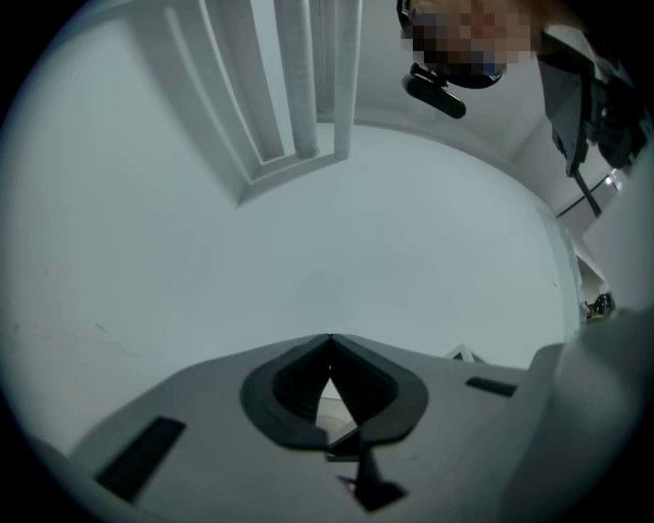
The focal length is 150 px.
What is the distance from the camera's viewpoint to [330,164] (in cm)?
79.5

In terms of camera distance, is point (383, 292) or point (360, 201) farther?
point (360, 201)

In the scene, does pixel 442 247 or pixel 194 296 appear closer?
pixel 194 296

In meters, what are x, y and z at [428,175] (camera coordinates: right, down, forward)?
(0.600, -0.508, 0.756)

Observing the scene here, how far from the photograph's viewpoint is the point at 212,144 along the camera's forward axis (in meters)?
0.443

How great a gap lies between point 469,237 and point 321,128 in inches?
48.90

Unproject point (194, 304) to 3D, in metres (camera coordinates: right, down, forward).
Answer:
(-0.546, 0.184, 0.503)

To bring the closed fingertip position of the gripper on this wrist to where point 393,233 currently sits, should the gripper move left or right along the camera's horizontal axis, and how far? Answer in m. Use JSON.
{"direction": "right", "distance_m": 0.272}

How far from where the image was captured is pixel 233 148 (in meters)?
0.570

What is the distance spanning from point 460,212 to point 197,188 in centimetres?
121.4

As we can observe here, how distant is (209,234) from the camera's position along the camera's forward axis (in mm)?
563

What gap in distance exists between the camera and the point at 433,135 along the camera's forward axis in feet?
3.813

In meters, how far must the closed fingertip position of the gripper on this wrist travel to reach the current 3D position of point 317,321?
0.435

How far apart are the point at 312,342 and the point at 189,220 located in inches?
25.16

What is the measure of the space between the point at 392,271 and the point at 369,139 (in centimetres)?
95.7

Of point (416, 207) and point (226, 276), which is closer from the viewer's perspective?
point (226, 276)

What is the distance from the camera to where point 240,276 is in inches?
22.76

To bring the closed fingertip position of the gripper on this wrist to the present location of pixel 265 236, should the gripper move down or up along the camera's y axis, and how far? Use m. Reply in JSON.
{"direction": "up", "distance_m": 0.157}

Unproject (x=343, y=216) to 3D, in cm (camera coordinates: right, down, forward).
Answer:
(7.0, -19.5, 66.2)

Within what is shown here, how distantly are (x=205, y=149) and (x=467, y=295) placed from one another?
120.8 centimetres

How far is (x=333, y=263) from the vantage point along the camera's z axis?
586 mm

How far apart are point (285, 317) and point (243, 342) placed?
19.1cm

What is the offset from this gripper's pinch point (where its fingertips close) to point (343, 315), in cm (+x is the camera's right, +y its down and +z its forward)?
(4.7, 13.8, 40.6)

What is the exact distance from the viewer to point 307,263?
59.0cm

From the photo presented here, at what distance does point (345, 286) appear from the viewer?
0.552 meters
